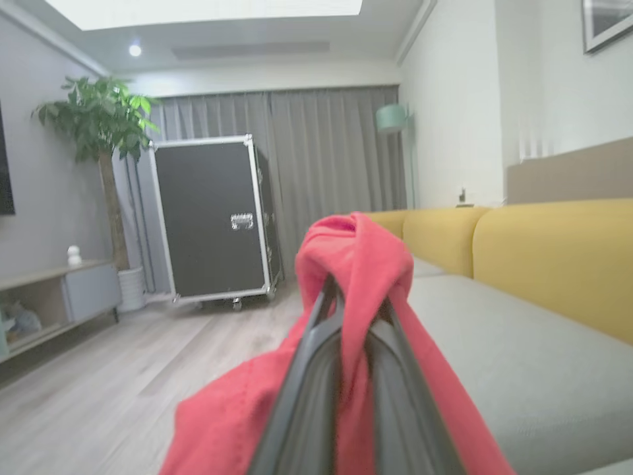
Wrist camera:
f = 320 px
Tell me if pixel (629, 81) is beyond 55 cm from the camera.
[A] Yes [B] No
[A]
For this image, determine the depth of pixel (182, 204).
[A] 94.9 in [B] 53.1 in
[A]
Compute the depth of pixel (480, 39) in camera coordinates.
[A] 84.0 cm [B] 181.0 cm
[B]
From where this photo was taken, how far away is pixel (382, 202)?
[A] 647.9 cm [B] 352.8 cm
[B]
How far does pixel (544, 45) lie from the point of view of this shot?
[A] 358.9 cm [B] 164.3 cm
[B]
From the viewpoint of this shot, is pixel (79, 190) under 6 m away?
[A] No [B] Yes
[B]
